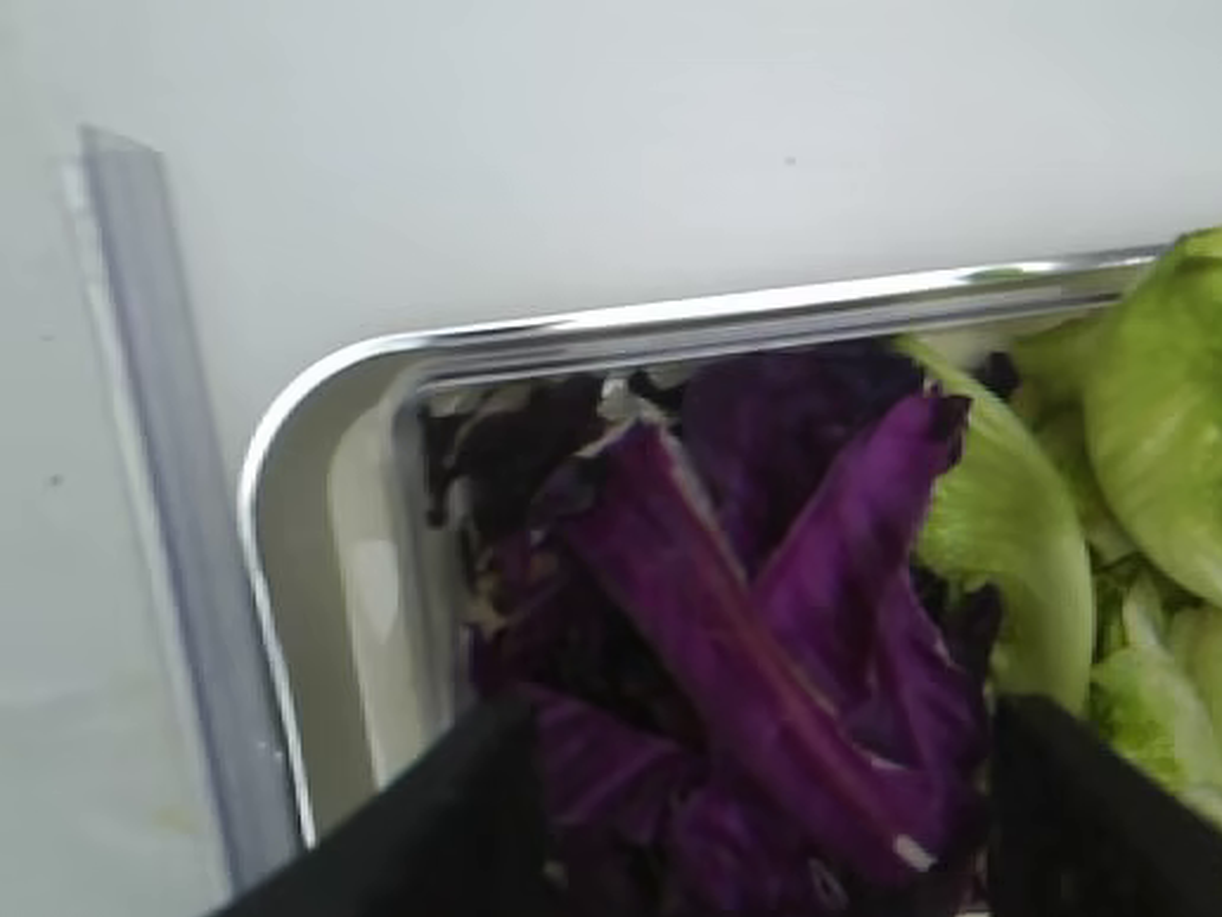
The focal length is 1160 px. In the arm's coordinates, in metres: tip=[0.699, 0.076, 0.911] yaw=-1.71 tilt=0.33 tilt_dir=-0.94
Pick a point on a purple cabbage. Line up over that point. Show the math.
Purple cabbage: pixel (759, 593)
Where the gripper would land: (656, 620)
Error right in the picture ≈ 0.019 m
Error up in the picture ≈ 0.003 m
Picture right, in the arm's axes = (cos(yaw), sin(yaw)) = (cos(-1.71), sin(-1.71)) = (-0.139, -0.990)
Picture up, in the arm's axes = (-sin(yaw), cos(yaw)) = (0.990, -0.139)
Move = error right × picture right + error up × picture up = 0.019 × (-0.139, -0.990) + 0.003 × (0.990, -0.139) = (0.000, -0.019) m
Goal = tip + move = (0.699, 0.076) + (0.000, -0.019) = (0.699, 0.057) m
Distance to move = √(0.000² + (-0.019)²) = 0.019 m
Already lined up (within 0.02 m)? 0.019 < 0.02, so yes
